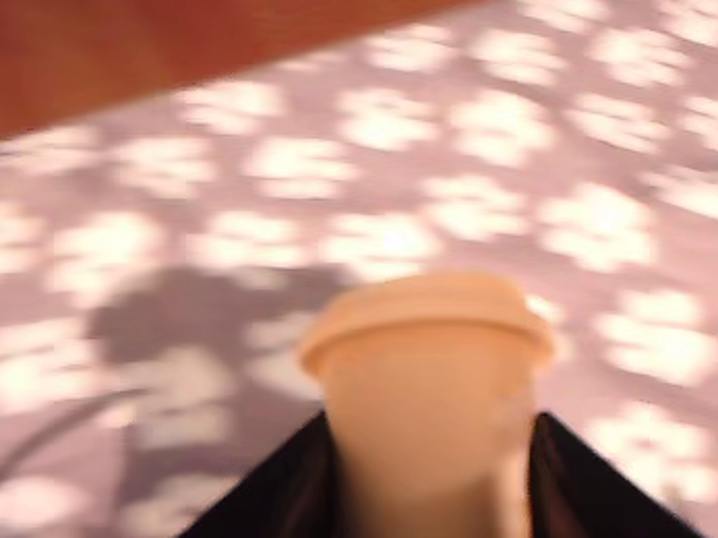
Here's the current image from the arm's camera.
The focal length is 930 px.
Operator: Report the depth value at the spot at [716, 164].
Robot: 32.3 cm
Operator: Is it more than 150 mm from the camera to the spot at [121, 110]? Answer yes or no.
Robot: yes
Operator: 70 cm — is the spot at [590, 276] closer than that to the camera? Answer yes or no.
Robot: yes
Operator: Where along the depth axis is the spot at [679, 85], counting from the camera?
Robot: 35.1 cm
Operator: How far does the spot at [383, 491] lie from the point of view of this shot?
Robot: 11.4 cm
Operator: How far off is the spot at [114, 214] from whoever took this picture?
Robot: 30.8 cm
